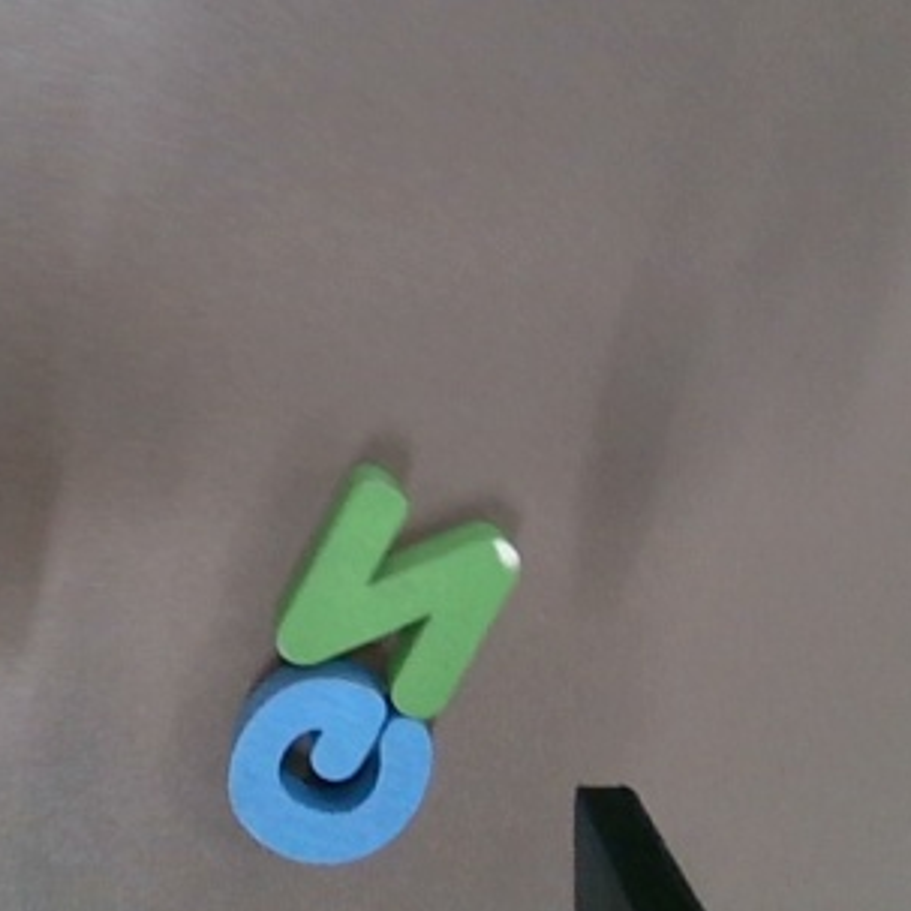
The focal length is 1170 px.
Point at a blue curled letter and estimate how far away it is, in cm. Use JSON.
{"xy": [374, 756], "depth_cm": 18.4}
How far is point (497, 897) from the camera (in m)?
0.197
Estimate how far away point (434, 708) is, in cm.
18.2
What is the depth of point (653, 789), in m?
0.196
